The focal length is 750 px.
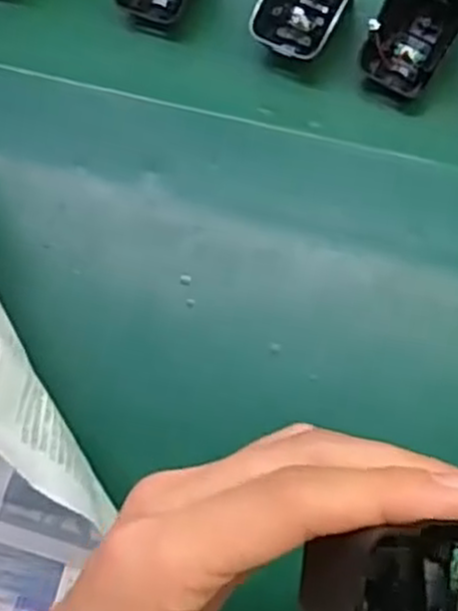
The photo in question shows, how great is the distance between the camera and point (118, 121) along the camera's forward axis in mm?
414

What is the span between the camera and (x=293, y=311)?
1.232 ft

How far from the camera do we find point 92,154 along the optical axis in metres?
0.413

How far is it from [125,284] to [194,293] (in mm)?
36

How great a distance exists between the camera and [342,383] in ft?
1.192

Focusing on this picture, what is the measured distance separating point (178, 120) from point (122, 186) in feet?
0.152

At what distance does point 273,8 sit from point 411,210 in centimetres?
13.6

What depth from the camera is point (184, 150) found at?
403mm

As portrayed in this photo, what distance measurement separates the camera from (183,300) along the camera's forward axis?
38.3 centimetres

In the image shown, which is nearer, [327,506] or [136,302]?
[327,506]

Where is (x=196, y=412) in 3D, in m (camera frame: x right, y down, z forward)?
(-0.015, 0.051, 0.365)

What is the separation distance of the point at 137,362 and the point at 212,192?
0.317 feet

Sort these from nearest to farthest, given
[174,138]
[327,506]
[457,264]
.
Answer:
[327,506]
[457,264]
[174,138]

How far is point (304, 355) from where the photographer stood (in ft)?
1.212

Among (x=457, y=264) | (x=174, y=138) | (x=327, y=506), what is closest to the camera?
(x=327, y=506)

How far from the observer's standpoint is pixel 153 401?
0.366 meters

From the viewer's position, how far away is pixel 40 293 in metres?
0.389

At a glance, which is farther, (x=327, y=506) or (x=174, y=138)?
(x=174, y=138)

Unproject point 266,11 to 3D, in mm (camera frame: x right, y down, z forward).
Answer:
(20, -161, 405)

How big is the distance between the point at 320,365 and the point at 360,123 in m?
0.136

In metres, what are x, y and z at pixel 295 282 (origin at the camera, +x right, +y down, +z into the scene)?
(0.034, -0.012, 0.379)
